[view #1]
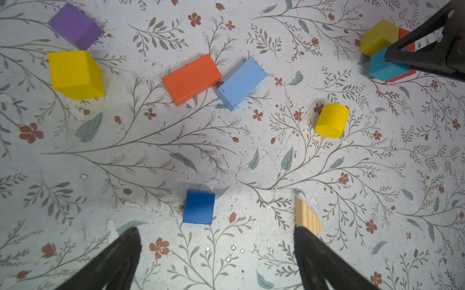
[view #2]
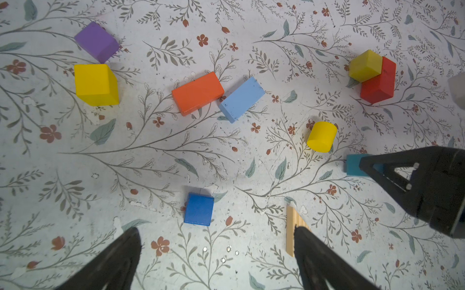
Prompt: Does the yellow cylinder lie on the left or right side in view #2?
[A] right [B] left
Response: A

